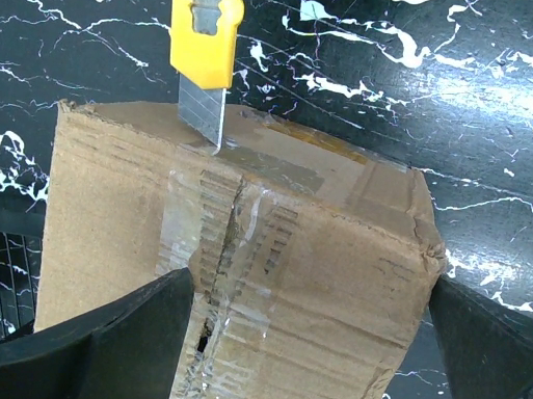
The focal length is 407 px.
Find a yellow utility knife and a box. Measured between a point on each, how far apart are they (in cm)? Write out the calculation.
Yellow utility knife: at (205, 38), depth: about 13.8 cm
Box: at (295, 287), depth: about 13.7 cm
Difference in the image plane: about 9.1 cm
Depth difference = 13.8 - 13.7 = 0.1 cm
Distance = sqrt(difference in the image plane^2 + depth difference^2) = sqrt(9.1^2 + 0.1^2) = 9.1 cm
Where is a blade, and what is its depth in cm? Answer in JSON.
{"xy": [204, 120], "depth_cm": 15.1}
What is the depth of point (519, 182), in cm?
29.0
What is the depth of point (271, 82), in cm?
30.1
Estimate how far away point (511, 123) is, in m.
0.28
